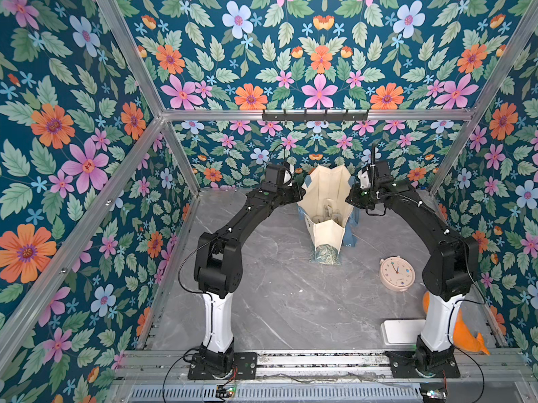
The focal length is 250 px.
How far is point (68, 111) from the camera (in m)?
0.603
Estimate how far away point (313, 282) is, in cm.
93.2
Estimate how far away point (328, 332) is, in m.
0.821
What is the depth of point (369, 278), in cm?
94.2
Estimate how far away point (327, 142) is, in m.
1.067
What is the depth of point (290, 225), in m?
1.098
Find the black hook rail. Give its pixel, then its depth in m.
(297, 117), 0.939 m
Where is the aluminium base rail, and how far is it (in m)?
(139, 376), 0.751 m
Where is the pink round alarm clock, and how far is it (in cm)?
(397, 273), 92.2 cm
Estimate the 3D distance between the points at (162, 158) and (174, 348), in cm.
70.5
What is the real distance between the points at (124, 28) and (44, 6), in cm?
21.8
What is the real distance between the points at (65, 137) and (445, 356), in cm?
110.2
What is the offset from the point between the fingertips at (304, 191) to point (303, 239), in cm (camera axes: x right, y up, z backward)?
-0.5, -19.6, -10.5
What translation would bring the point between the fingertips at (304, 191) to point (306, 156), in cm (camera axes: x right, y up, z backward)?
1.1, 17.3, -17.7
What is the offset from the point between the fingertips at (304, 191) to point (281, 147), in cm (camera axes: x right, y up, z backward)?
-10.2, 20.5, -14.6
